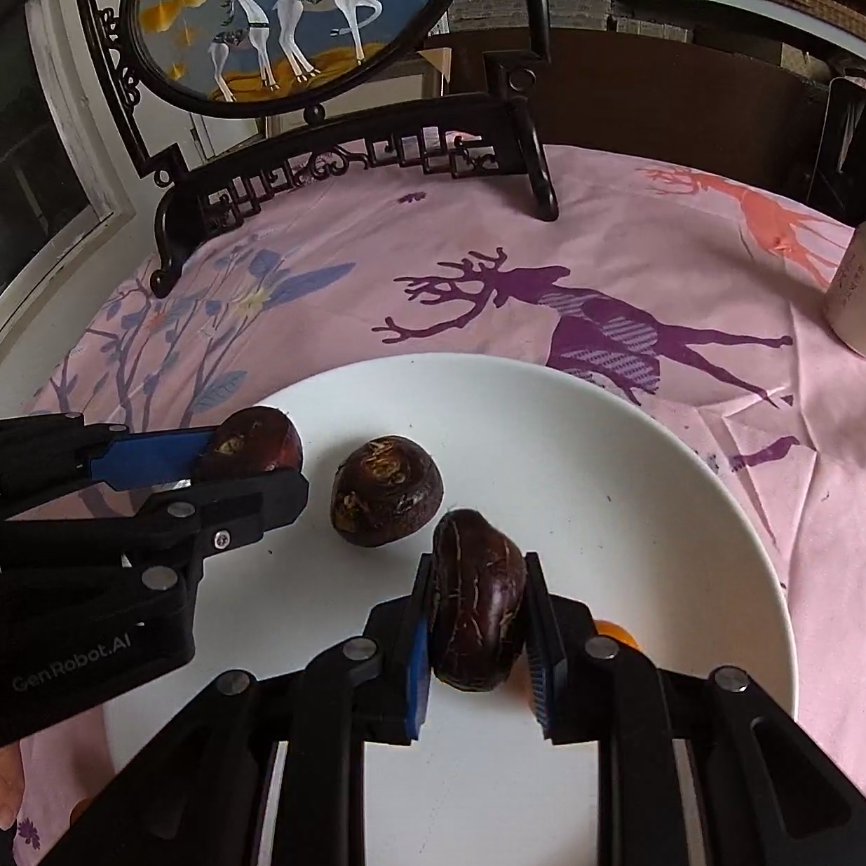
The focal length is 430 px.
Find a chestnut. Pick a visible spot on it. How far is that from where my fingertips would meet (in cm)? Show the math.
Where the fingertips would meet: pixel (485, 576), depth ≈ 12.9 cm
Chestnut: pixel (388, 489), depth ≈ 14.9 cm
Forward = object depth − fingertip depth = 14.9 − 12.9 = 2.0 cm
Right of the fingertips ≈ -3.4 cm
Down from the fingertips ≈ -2.6 cm
Total distance = √(forward² + right² + down²) = √(2.0² + (-3.4)² + (-2.6)²) = 4.7 cm
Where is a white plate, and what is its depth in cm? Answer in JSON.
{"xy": [482, 817], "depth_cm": 10.6}
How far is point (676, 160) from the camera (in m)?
0.686
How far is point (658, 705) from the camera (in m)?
0.060
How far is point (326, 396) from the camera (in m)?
0.171
